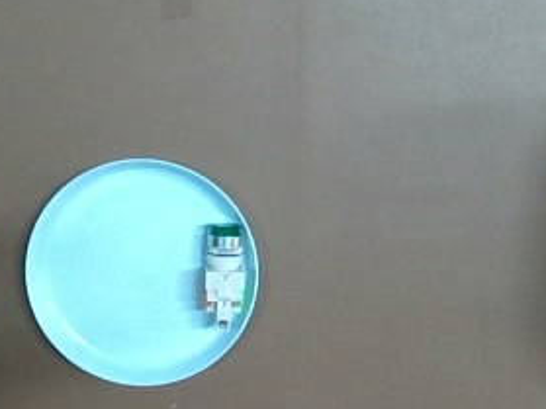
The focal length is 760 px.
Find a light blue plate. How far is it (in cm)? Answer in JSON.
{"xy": [116, 251], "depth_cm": 61.2}
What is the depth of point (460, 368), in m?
0.63
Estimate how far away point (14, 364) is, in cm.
63.1
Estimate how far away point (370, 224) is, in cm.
61.2
